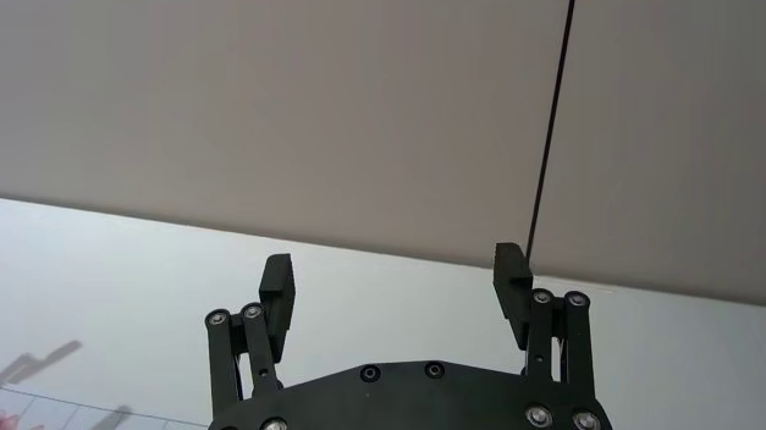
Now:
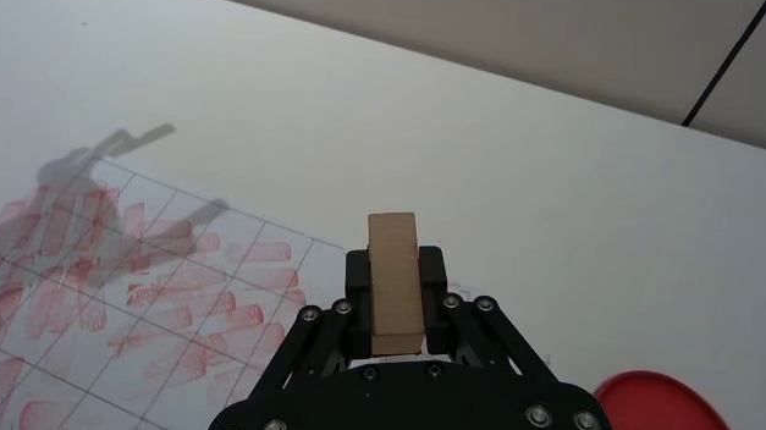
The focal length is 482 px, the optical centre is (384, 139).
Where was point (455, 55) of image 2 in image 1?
[338, 241]
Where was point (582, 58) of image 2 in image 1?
[436, 230]
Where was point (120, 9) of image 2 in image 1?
[32, 239]
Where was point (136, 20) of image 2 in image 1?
[47, 247]
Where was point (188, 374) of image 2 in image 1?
out of view
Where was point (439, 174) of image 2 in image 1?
[326, 347]
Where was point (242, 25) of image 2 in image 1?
[149, 239]
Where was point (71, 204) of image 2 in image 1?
out of view
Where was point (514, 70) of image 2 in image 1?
[387, 247]
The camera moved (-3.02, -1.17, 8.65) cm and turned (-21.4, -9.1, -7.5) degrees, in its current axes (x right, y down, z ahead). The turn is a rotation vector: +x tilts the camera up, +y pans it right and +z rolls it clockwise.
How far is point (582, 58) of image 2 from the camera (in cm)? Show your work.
In image 1: (436, 230)
Lens distortion: small
Without the rotation = (436, 230) rotated by (21.4, 9.1, 7.5) degrees = (515, 59)
Parallax in x = 515 - 582 = -67 px
Pixels from centre = 515 - 384 = 131 px
Depth = (focal length * move right - pixels from centre * move ahead) / parallax = (482 * (-3.02) - 131 * 8.65) / (-67) = (-1455.64 - 1133.15) / (-67) = -2588.79 / (-67) = 38.6 cm
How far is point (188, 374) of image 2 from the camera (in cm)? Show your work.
In image 1: out of view, so can't triangulate
Depth by eye ~ 24.6 cm
